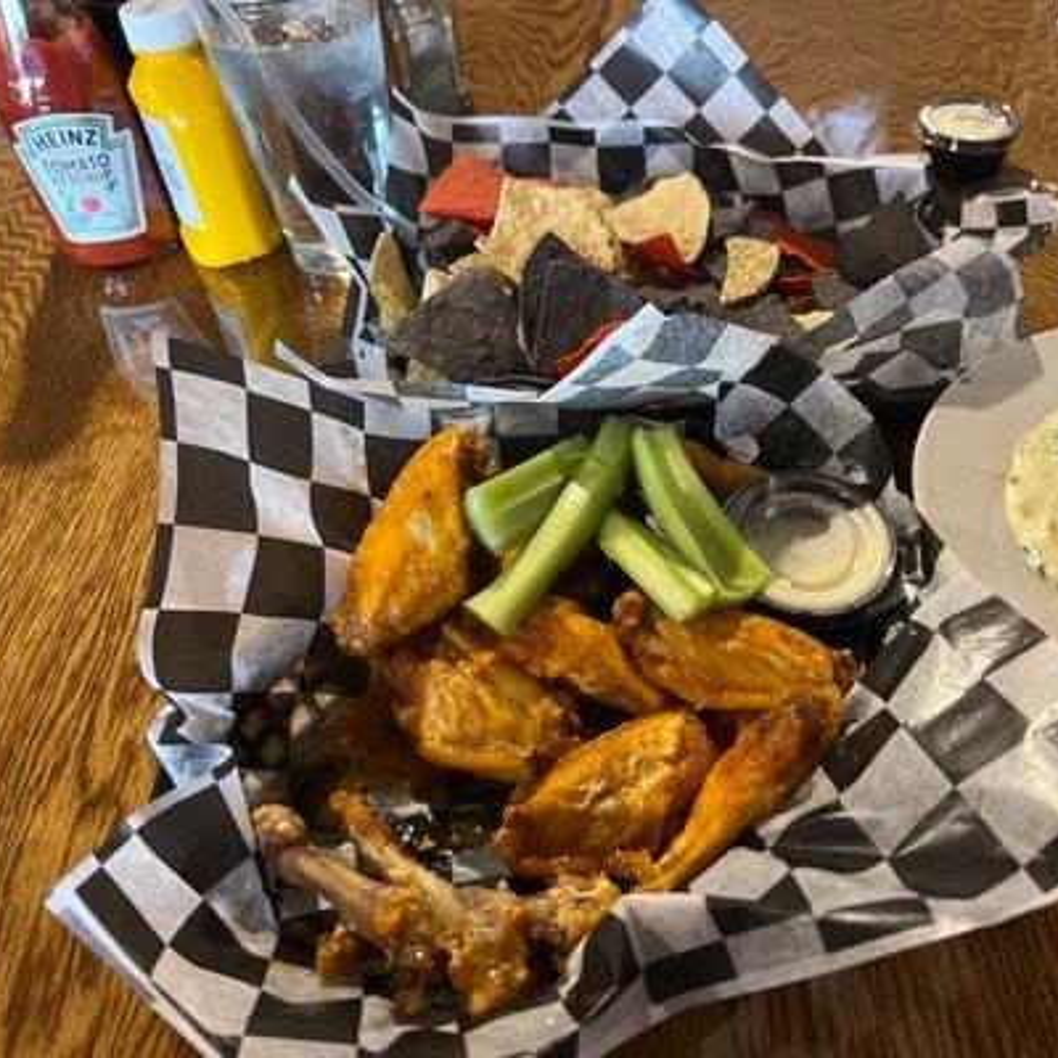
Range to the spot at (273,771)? 520 millimeters
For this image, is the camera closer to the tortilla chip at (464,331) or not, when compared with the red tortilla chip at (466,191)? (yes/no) yes
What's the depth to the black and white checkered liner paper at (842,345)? 614 millimeters
